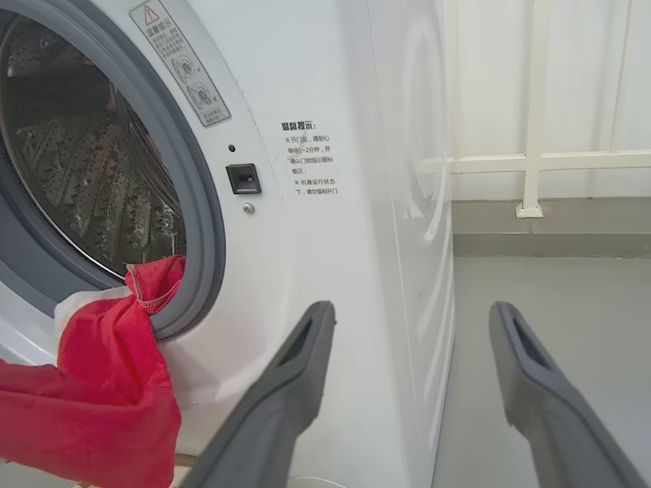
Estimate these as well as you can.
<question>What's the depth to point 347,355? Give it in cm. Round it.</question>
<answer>Depth: 32 cm.</answer>
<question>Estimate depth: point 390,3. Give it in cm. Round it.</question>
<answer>Around 29 cm.</answer>
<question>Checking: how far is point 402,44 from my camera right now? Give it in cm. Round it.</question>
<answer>The depth is 33 cm.</answer>
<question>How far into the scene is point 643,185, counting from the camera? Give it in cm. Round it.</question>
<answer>101 cm.</answer>
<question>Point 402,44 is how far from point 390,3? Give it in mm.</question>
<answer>Looks like 39 mm.</answer>
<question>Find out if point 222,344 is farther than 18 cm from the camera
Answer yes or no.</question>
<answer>yes</answer>
